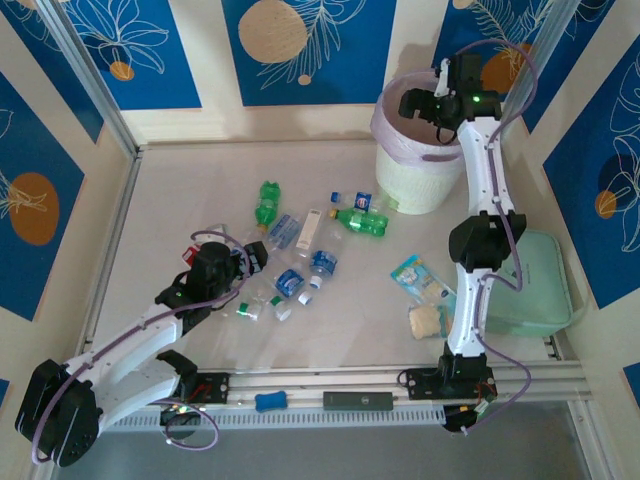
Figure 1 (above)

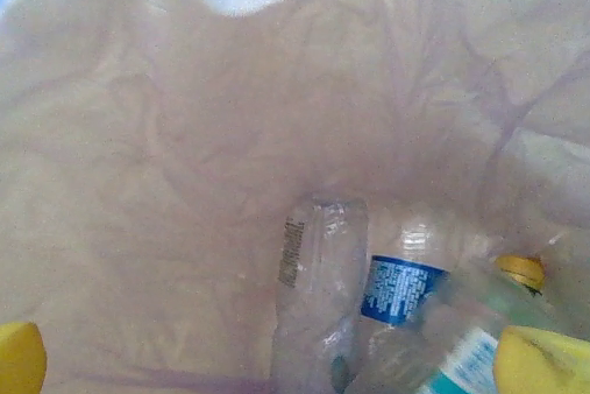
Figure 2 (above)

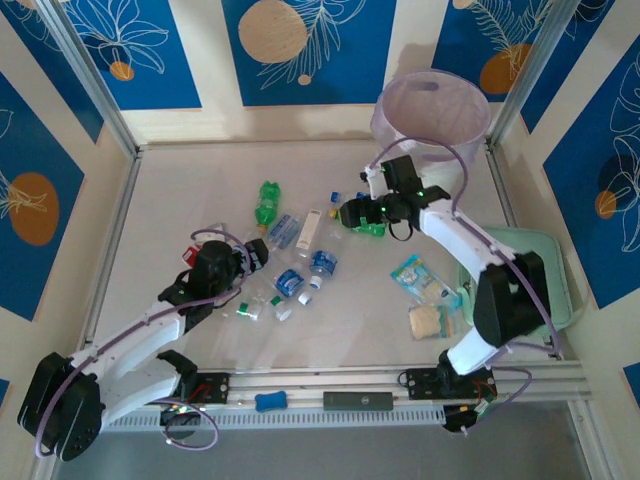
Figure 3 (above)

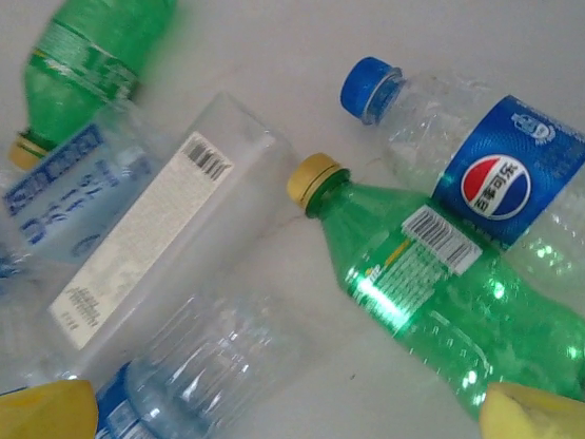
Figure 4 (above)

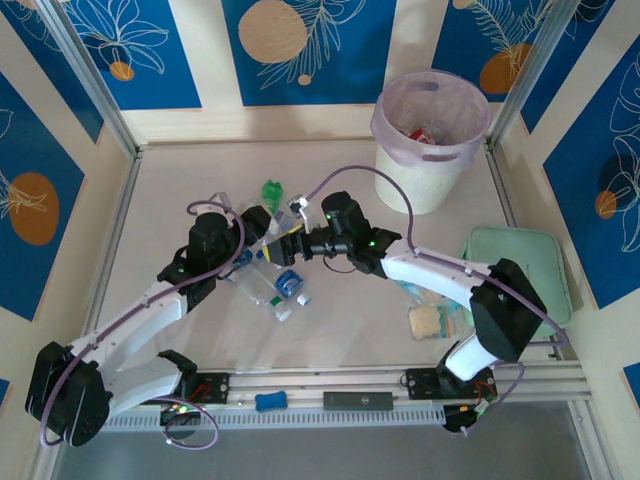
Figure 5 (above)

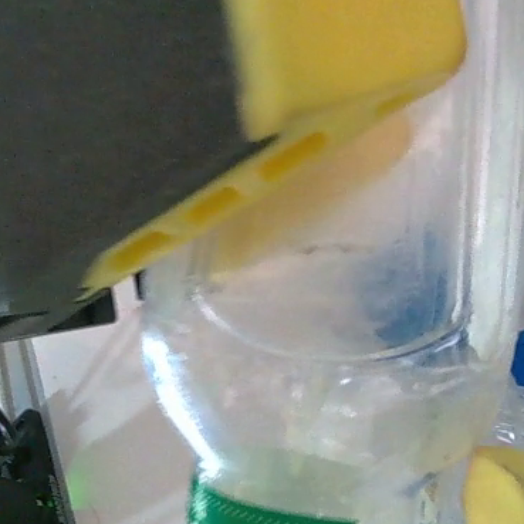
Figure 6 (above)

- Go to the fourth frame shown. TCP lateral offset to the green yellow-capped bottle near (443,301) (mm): right: 61
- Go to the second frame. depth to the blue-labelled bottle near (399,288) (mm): 281
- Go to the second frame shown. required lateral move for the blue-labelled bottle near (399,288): right
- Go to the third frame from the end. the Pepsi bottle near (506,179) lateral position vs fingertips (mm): right: 88
